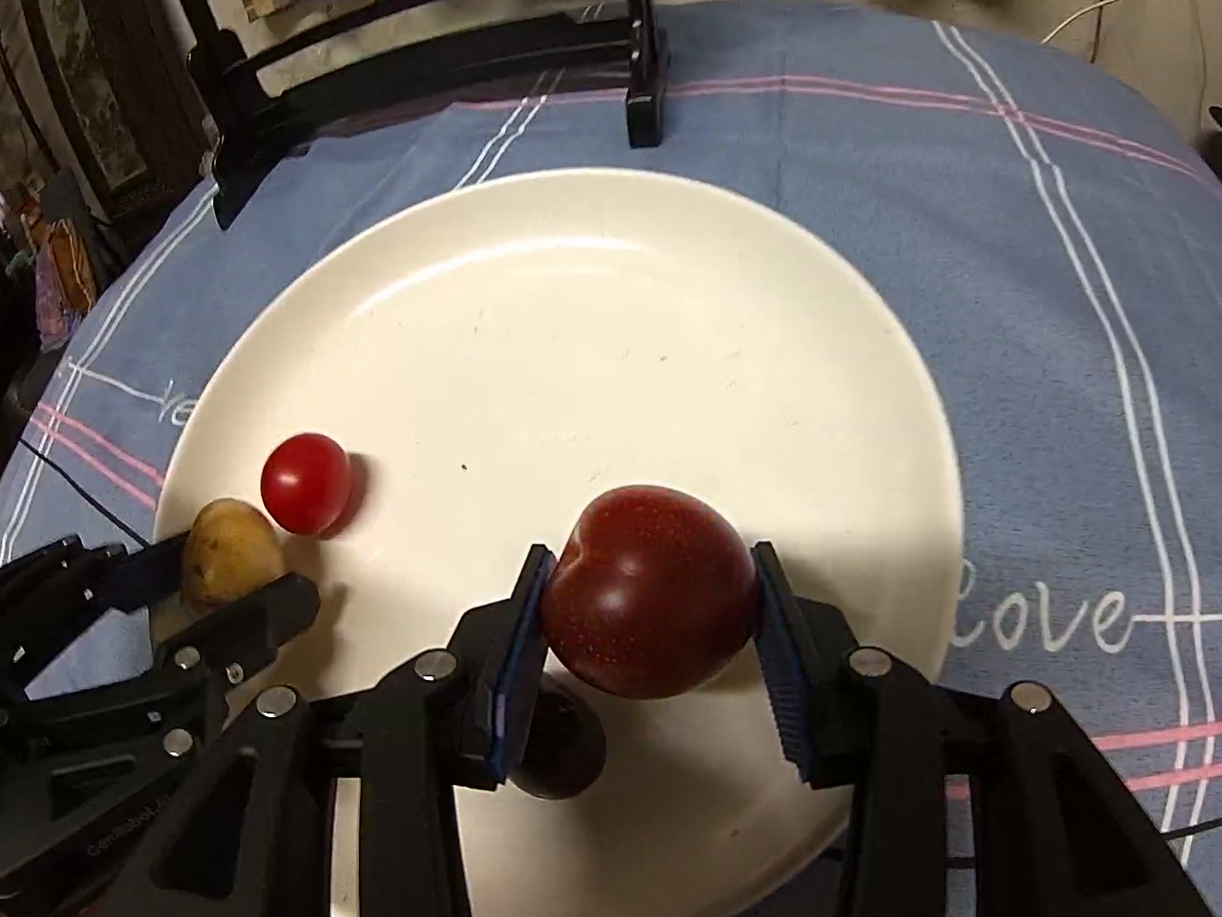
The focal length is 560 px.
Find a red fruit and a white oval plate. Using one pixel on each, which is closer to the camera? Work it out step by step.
Red fruit: pixel (649, 601), depth: about 8.9 cm
White oval plate: pixel (518, 348), depth: about 19.2 cm
Depths: 8.9 < 19.2
Closer to the camera: red fruit
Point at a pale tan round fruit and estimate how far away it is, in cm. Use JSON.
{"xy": [232, 556], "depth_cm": 11.8}
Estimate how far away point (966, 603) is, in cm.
12.8
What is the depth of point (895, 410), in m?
0.136
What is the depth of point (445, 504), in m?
0.162
